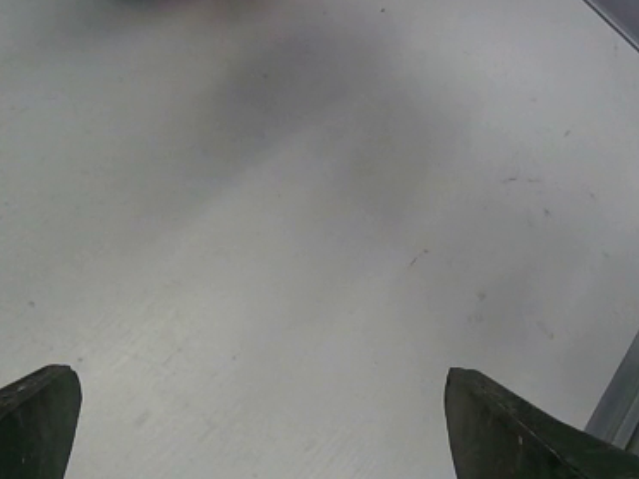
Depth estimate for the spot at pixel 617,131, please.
579 mm.
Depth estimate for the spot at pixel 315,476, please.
357 mm.
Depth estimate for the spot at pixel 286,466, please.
353 mm.
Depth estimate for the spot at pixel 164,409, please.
342 mm.
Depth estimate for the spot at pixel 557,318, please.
468 mm.
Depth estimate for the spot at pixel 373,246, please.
437 mm.
